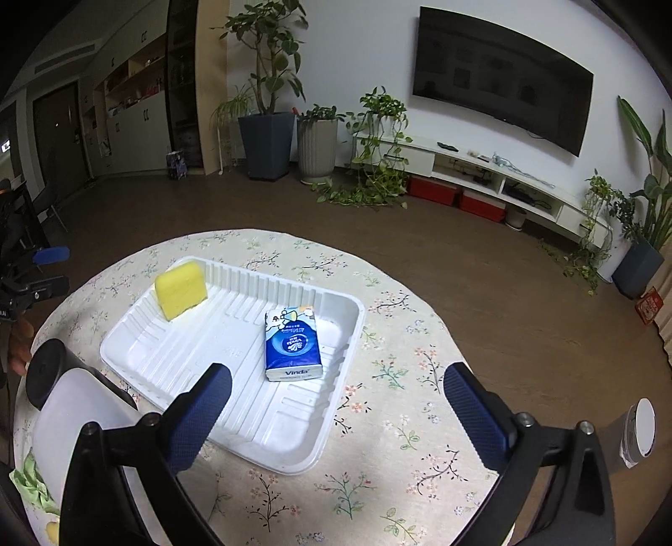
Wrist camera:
(1) With a horizontal ruler's zero at the left edge of the photo, which has the smaller reading, the tissue pack or the sponge? Format: JSON
Solution: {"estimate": "the sponge"}
(2) If this photo were mirrored top-to-bottom, would the tissue pack appear on the right or left of the sponge? Format: JSON
Solution: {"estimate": "right"}
